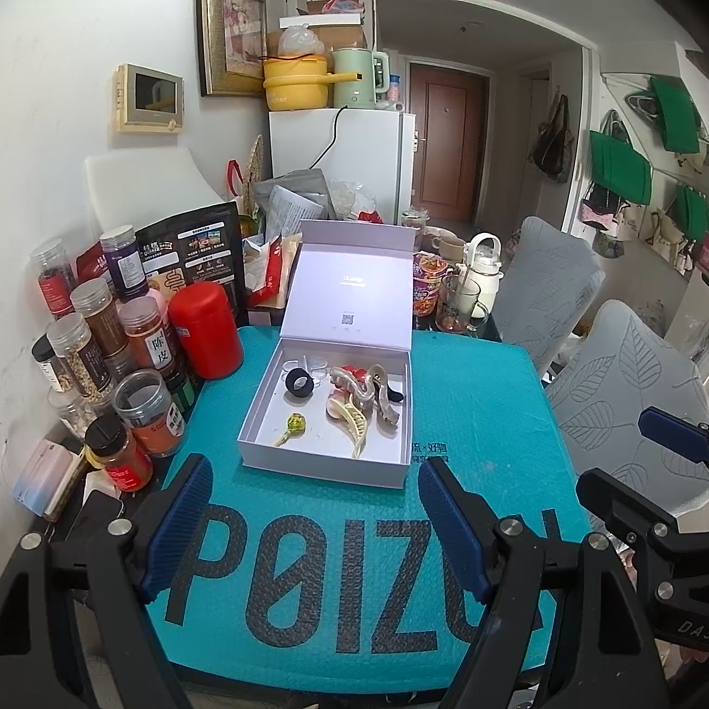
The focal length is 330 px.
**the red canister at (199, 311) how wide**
Approximately 9.7 centimetres.

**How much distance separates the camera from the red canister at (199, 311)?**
It's roughly 49.4 centimetres from the lens.

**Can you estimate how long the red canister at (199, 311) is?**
close to 17.0 centimetres

